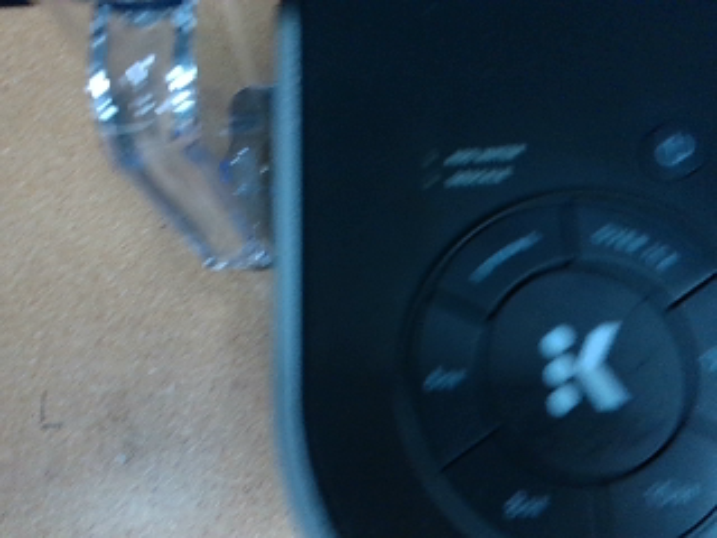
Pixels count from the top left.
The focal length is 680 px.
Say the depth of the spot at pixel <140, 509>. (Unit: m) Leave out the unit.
0.419
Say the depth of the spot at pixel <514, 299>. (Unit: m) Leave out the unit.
0.135
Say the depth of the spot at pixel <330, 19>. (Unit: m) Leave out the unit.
0.154
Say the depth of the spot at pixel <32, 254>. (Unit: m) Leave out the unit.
0.465
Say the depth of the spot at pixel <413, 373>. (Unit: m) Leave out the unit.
0.132
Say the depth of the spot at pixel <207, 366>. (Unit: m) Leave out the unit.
0.441
